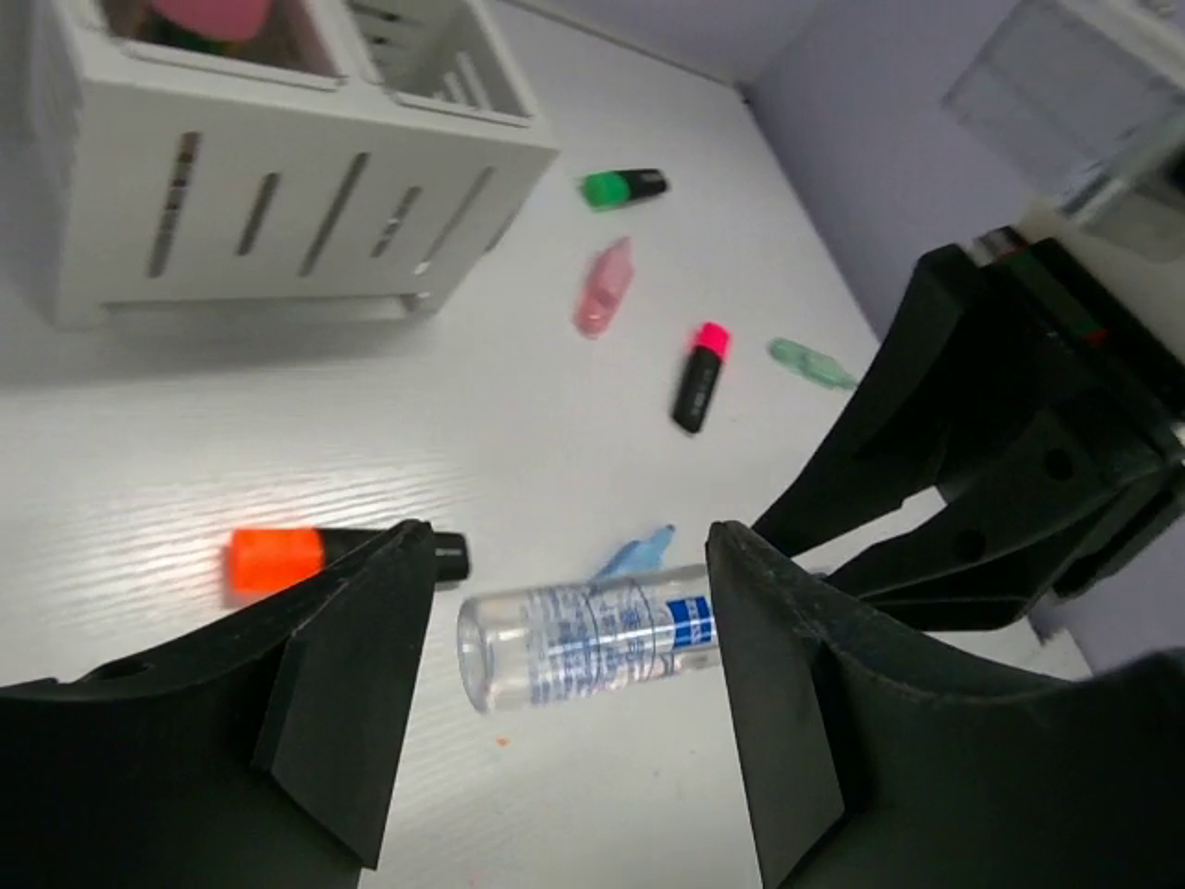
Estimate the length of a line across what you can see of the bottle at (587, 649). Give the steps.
Real span: about 3.2 cm
Opposite edges: (578, 584), (594, 694)
Span in pixels = sqrt((594 - 578)^2 + (694 - 584)^2) = 111 px
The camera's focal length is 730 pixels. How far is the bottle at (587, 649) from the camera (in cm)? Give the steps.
Depth = focal length * real span / span in pixels = 730 * 3.2 / 111 = 21.0 cm
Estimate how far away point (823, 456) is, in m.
0.208
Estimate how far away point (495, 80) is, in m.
0.338
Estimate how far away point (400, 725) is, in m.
0.124
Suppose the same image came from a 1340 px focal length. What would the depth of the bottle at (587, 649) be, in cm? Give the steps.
Depth = focal length * real span / span in pixels = 1340 * 3.2 / 111 = 38.6 cm
